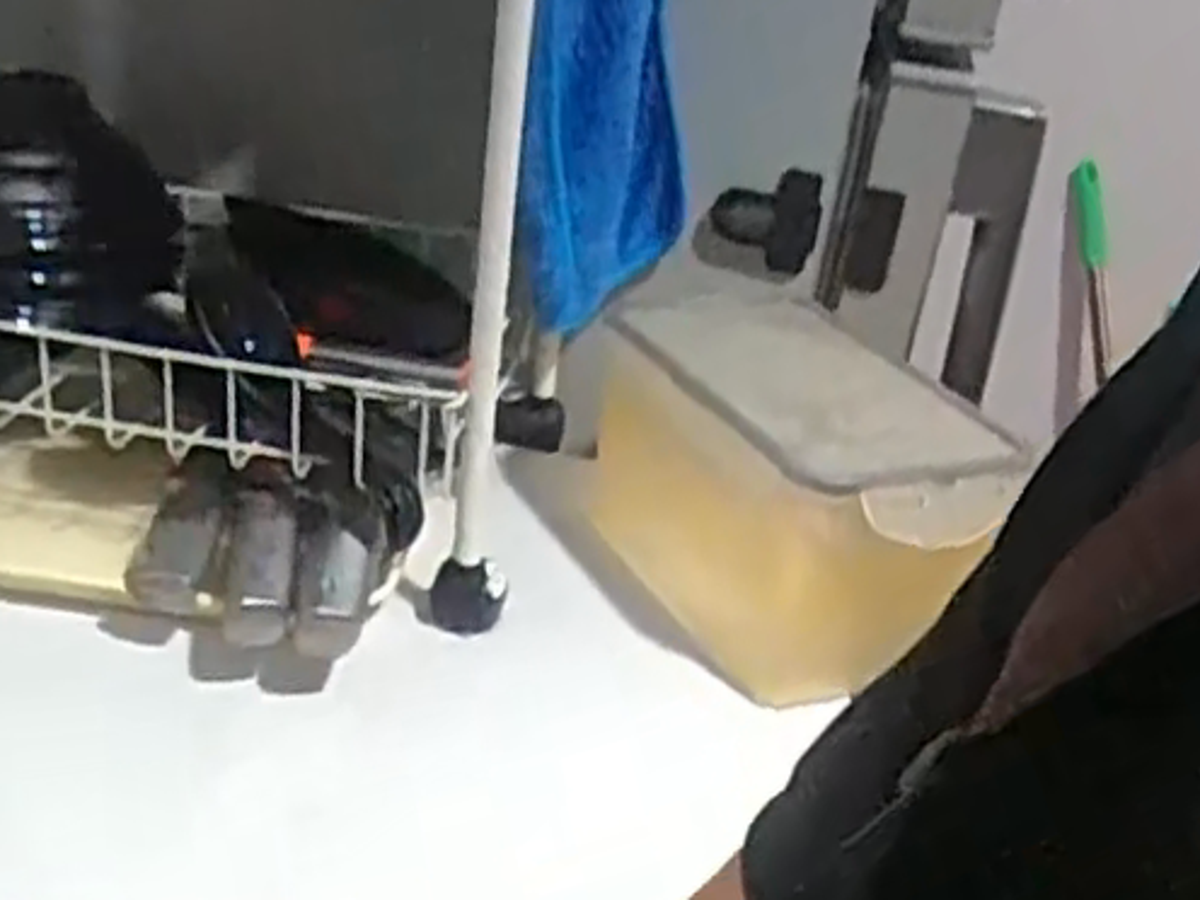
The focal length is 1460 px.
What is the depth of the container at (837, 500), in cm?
68.6
